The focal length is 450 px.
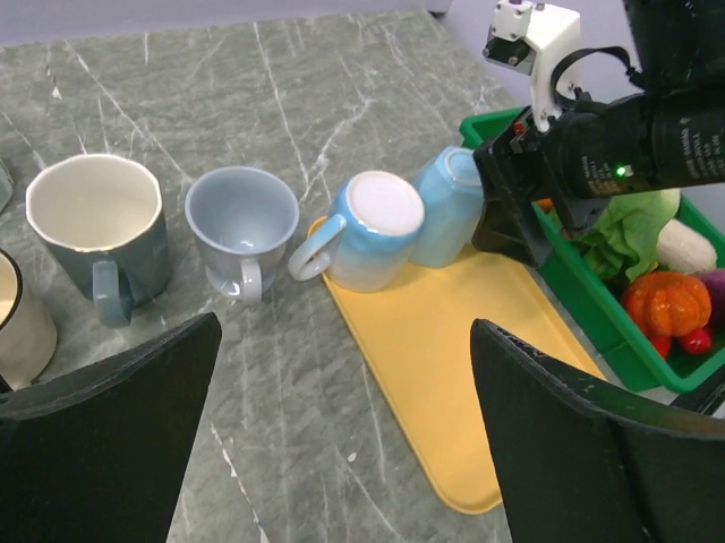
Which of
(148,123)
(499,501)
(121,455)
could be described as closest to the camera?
(121,455)

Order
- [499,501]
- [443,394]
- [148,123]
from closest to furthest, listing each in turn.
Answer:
[499,501], [443,394], [148,123]

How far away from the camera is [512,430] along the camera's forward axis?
0.353 ft

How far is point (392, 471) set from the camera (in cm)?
36.0

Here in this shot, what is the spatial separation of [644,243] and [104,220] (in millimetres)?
491

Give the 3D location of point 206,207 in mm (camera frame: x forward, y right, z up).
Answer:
(349, -122, 53)

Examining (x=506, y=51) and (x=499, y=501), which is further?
(x=499, y=501)

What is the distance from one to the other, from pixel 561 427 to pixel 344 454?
0.305 metres

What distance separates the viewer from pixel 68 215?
305mm

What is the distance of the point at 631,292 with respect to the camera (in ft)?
1.501

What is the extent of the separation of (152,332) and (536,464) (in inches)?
13.72

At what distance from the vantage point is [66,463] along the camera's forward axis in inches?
2.93

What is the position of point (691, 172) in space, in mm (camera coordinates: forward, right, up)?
(239, 180, 56)

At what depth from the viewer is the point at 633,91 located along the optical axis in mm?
589

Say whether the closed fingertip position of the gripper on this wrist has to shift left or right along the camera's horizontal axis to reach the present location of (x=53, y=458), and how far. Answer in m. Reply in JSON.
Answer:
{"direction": "left", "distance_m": 0.044}

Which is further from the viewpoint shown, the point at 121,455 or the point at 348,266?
the point at 348,266

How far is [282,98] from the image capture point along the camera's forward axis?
0.561 metres

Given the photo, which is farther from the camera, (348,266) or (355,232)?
(348,266)

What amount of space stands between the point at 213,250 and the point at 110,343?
0.410 feet

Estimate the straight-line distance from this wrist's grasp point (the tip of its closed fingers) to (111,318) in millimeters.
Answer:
205

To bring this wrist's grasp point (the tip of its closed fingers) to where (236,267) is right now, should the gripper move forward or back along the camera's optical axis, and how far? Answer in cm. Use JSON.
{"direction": "forward", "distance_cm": 18.8}

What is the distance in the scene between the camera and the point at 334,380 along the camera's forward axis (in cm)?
38.8

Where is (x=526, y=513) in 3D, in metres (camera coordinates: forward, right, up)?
(0.099, 0.037, -0.054)

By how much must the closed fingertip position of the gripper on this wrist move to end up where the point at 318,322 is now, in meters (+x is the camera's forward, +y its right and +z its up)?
(0.264, -0.033, -0.027)

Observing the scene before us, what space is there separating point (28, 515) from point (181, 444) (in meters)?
0.052

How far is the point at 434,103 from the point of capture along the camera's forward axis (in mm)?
638
